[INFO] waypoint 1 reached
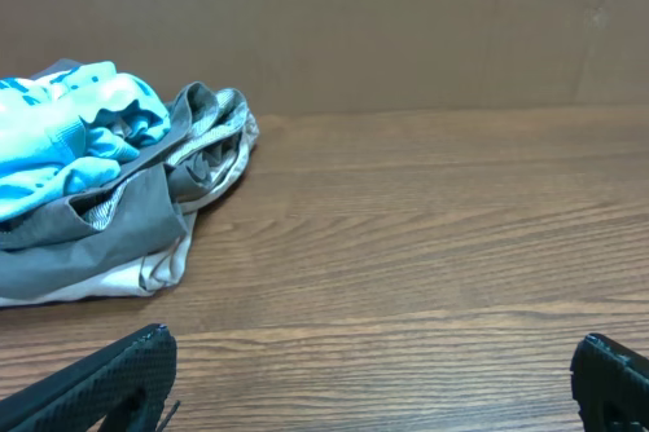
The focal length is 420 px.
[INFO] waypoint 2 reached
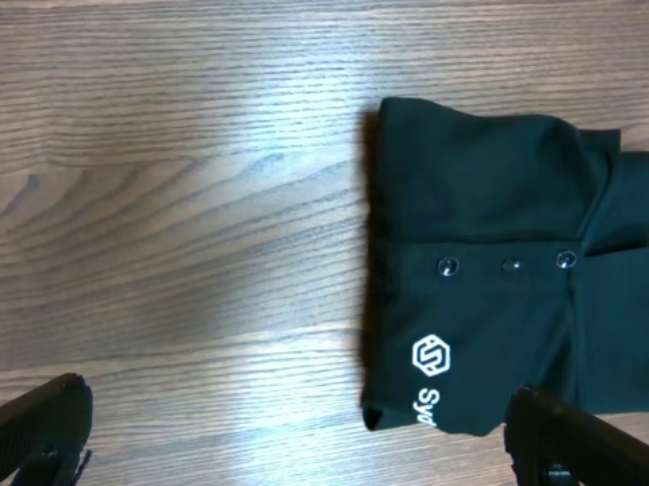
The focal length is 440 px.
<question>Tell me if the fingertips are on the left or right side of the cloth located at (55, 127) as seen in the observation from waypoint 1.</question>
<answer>right</answer>
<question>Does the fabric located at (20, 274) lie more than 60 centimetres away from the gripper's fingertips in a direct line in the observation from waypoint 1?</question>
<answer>nope</answer>
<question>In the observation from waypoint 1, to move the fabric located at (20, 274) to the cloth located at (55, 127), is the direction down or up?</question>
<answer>up</answer>
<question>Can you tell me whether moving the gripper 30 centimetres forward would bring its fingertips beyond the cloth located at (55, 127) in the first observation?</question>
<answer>yep</answer>
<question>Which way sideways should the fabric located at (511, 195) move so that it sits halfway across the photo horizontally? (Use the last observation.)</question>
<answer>left</answer>
